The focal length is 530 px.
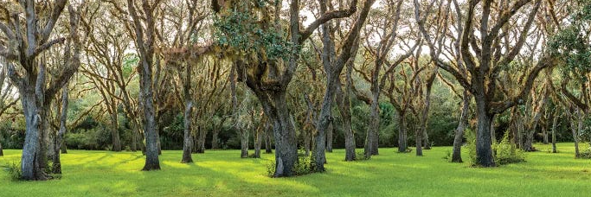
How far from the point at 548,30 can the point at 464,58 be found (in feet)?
16.7

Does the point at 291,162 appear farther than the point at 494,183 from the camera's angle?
Yes

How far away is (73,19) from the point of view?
69.6ft

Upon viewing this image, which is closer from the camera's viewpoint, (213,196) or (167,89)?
(213,196)

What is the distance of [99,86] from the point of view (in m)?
38.9

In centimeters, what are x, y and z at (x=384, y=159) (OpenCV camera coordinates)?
(531, 363, 3162)

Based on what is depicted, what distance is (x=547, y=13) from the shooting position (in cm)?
2799

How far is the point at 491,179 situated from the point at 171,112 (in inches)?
1709

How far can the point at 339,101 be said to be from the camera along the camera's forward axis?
2986cm

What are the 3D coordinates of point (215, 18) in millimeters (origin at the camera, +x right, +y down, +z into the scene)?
(-2614, -2629, 17522)

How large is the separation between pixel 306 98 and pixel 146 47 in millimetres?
11864

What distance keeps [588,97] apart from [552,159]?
504 cm

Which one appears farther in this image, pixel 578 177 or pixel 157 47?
pixel 157 47

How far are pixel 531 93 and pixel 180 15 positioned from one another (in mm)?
26394

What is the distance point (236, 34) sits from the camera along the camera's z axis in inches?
654

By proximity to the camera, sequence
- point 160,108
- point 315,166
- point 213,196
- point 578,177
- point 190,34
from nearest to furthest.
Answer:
point 213,196 < point 578,177 < point 315,166 < point 190,34 < point 160,108

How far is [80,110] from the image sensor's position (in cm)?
5543

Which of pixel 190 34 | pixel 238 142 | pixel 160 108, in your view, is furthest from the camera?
pixel 238 142

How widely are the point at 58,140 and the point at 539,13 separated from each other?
25.2m

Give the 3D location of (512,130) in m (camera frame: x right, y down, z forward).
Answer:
(15.82, 2.36, 38.59)

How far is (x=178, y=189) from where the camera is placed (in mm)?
16713

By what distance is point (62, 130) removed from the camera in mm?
24725

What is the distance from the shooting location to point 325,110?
853 inches
